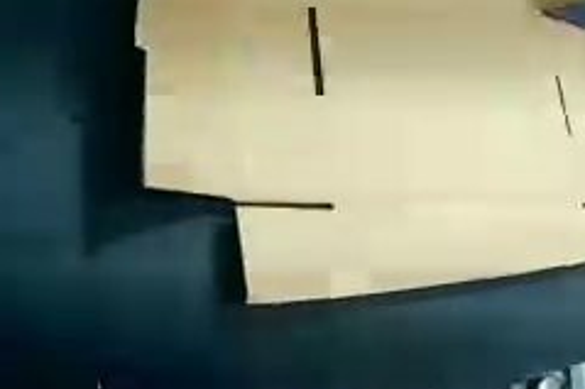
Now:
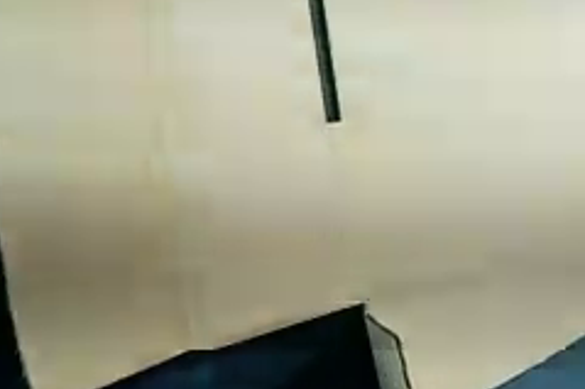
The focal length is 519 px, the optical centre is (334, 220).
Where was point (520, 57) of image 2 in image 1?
[454, 82]
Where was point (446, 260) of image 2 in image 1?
[398, 199]
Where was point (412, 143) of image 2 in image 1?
[376, 123]
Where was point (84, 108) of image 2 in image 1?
[190, 74]
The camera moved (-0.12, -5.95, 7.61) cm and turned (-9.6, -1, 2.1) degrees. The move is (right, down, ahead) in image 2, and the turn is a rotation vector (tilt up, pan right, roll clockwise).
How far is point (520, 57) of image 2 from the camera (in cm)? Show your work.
In image 1: (454, 82)
Lens distortion: too large to triangulate
Estimated depth ≈ 16.6 cm
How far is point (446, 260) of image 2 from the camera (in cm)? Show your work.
In image 1: (398, 199)
Lens distortion: small
Without the rotation = (398, 199) rotated by (9.6, 1, -2.1) degrees = (406, 108)
Shift in y = 108 - 260 = -152 px
Pixels from centre = 108 - 220 = -112 px
Depth = (focal length * move down - pixels from centre * move ahead) / shift = (519 * (-5.95) - (-112) * 7.61) / (-152) = (-3088.05 - (-852.32)) / (-152) = -2235.73 / (-152) = 14.7 cm
